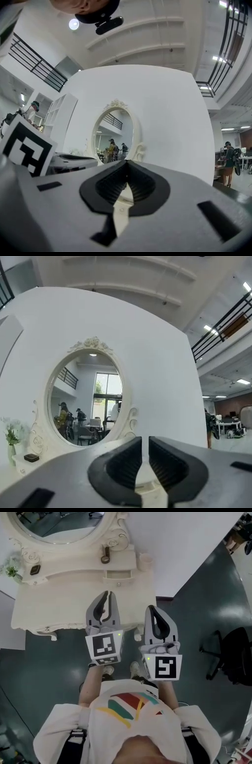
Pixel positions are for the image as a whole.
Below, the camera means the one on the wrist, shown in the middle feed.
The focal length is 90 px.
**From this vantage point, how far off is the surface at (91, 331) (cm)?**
68

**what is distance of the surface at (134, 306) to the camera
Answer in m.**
0.93

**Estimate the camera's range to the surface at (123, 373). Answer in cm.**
54

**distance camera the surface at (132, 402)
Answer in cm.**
53

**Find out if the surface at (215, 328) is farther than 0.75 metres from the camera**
Yes.

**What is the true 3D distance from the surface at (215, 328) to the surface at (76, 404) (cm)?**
367

